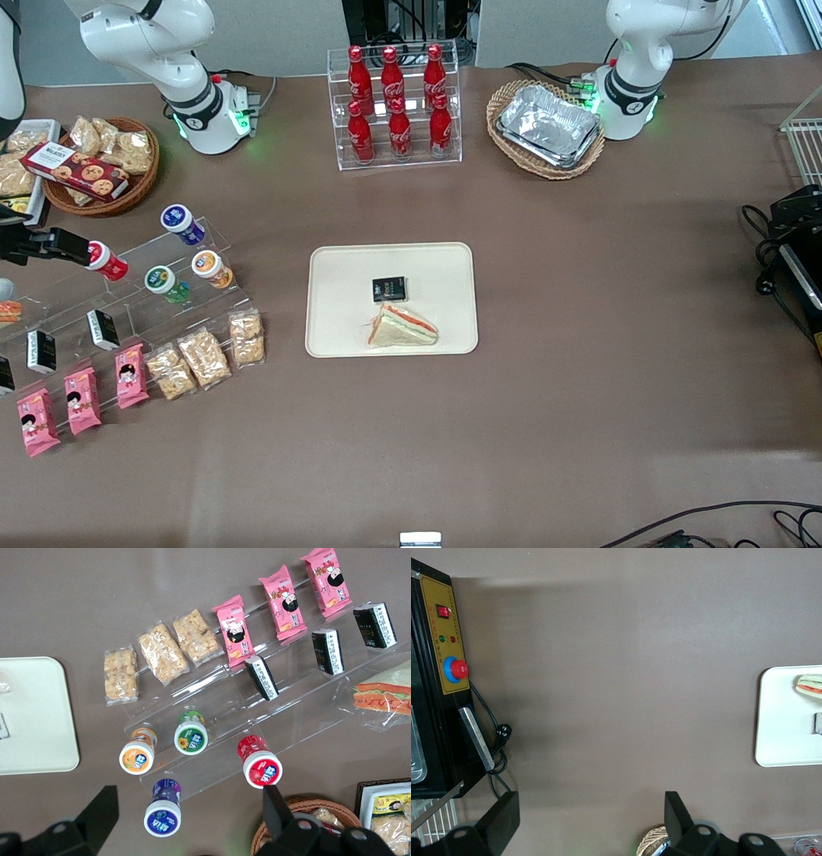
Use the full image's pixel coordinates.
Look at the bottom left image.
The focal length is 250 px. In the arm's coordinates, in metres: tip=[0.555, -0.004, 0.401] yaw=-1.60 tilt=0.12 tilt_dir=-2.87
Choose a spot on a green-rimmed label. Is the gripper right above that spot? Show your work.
Green-rimmed label: at (190, 738)
Spot straight below the gripper: (198, 682)
Gap right in the picture ≈ -0.013 m
Gap up in the picture ≈ -0.064 m
Picture right, in the arm's axes = (cos(yaw), sin(yaw)) = (cos(-1.60), sin(-1.60)) = (-0.029, -1.000)
Picture up, in the arm's axes = (-sin(yaw), cos(yaw)) = (1.000, -0.029)
Move = gap right × picture right + gap up × picture up = -0.013 × (-0.029, -1.000) + (-0.064) × (1.000, -0.029) = (-0.064, 0.015) m
Target = tip + move = (0.555, -0.004) + (-0.064, 0.015) = (0.491, 0.011) m
Distance to move = √((-0.064)² + 0.015²) = 0.066 m
Lined up (within 0.02 m)? 0.066 ≥ 0.02, so no
